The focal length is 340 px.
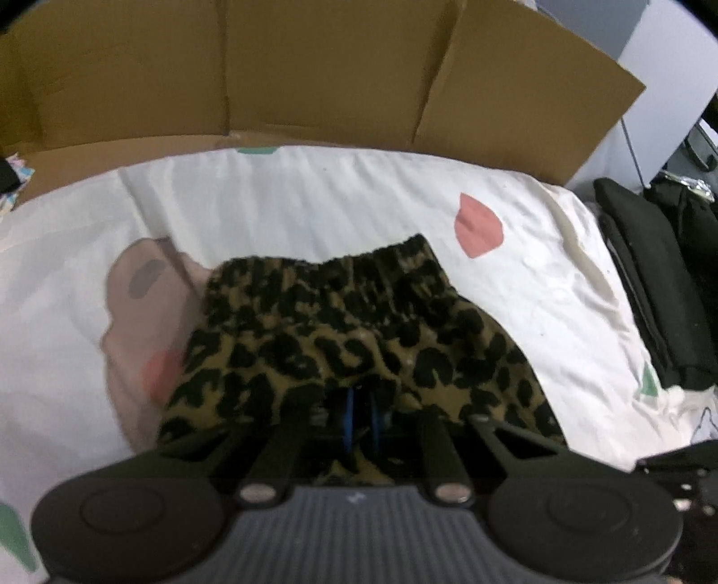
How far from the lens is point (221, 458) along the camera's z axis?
0.069m

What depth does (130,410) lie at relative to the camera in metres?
0.153

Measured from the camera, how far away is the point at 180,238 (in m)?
0.214

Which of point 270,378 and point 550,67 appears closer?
point 270,378

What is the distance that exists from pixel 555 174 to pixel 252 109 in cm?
37.0

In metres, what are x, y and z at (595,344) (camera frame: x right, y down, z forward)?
(0.223, 0.031, 0.255)

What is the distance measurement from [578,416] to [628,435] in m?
0.076

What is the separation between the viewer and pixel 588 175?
354 mm

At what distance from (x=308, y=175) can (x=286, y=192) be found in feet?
0.100

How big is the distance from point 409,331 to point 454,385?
3.7 centimetres

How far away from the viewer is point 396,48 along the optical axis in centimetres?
23.5

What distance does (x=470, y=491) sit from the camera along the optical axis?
5.8 cm

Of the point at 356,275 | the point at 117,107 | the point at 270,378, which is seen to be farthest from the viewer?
the point at 117,107

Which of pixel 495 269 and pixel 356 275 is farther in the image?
pixel 495 269

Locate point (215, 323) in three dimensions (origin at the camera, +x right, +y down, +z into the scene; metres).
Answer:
(-0.074, 0.007, 0.160)

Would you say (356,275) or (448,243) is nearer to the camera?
(356,275)

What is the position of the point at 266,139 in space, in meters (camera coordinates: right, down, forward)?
(-0.101, -0.186, 0.317)

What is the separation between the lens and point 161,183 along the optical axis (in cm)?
23.5

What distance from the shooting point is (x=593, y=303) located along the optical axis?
0.272 metres

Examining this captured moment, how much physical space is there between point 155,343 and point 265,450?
5.67 inches

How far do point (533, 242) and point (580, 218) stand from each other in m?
0.096

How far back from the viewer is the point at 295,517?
5.2cm

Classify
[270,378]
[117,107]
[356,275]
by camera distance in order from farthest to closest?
1. [117,107]
2. [356,275]
3. [270,378]
